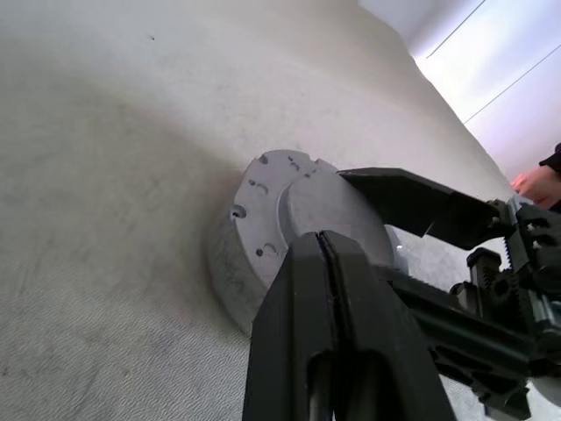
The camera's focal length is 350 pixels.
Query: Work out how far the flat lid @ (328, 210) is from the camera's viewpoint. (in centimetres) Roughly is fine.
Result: Its depth is about 14 centimetres.
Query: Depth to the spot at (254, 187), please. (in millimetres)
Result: Estimated at 140 millimetres.
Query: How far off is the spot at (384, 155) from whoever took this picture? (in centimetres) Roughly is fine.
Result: The depth is 33 centimetres.
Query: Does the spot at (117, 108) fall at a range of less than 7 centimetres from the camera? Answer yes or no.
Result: no
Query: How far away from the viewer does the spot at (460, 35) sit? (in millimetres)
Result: It's about 892 millimetres away.
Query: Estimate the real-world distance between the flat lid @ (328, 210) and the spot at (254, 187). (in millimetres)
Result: I get 32 millimetres.
